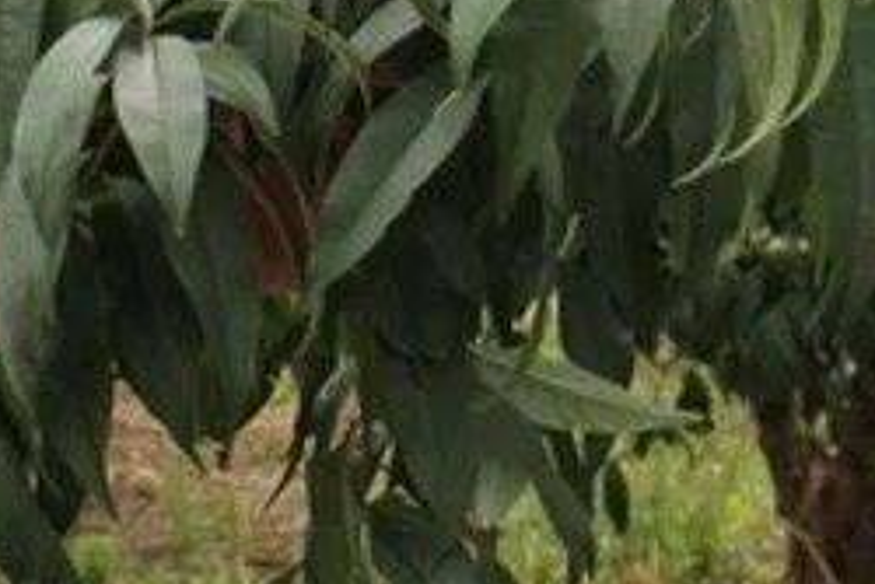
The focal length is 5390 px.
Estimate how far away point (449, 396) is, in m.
2.234
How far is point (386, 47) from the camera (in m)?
2.183
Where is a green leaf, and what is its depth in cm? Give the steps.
Position in the image: (43, 194)
Edge pixels: (26, 407), (78, 22)
Size in pixels = √((78 - 26)² + (407 - 22)²) = 388 px
True size ≈ 15.3 cm
Depth = focal length · true size / size in pixels = 5390 · 15.3 / 388 = 212.5 cm
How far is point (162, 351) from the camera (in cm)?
225.4
